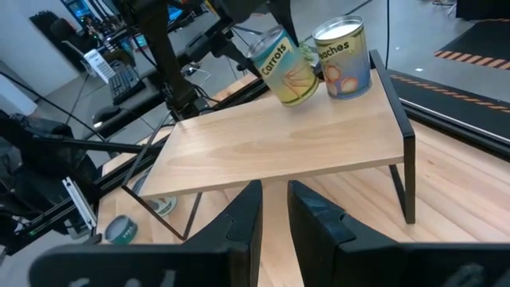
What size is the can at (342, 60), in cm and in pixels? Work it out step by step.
Physical span: about 11.5 cm
Edges: (336, 18), (349, 98)
Span in the image = sqrt((349 - 336)^2 + (98 - 18)^2) = 81 px
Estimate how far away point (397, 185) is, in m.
0.41
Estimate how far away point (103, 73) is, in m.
3.10
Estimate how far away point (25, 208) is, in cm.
124.0
